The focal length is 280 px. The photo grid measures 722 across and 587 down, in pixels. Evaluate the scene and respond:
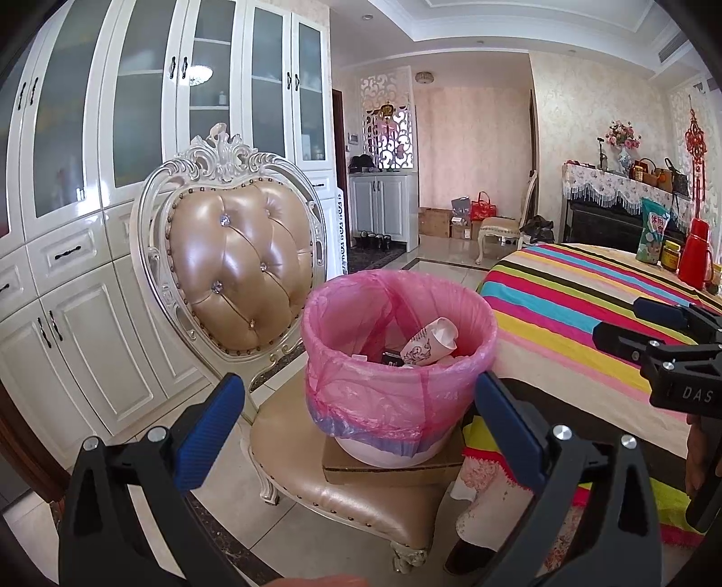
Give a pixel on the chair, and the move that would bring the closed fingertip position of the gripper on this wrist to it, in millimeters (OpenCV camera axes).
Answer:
[235, 270], offset (-249, -87, 385)

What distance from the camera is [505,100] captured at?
2857 millimetres

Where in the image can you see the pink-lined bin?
(397, 361)

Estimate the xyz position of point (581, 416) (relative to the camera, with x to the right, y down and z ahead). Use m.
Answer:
(0.210, 0.113, 0.182)

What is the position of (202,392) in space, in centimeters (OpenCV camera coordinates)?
(-82.1, 49.9, 122.6)

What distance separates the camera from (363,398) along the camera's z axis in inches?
10.11

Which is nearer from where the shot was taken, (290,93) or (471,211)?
(290,93)

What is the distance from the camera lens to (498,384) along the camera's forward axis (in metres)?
0.09

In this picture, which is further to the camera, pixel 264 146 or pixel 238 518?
pixel 264 146

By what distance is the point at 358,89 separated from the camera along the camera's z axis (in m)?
2.98

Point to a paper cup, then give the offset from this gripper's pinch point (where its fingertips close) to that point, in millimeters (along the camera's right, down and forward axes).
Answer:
[430, 340], offset (95, 24, 233)

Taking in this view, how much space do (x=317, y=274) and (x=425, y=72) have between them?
3.62 meters

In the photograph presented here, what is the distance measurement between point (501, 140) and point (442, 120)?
96.5cm

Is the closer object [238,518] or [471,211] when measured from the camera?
[238,518]

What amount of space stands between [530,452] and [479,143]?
4.40 metres

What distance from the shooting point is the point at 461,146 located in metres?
3.56

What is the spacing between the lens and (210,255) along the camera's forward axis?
0.47m

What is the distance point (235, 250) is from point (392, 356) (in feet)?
1.20

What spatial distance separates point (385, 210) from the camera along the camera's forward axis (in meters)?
3.27

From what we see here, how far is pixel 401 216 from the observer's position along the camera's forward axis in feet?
10.53
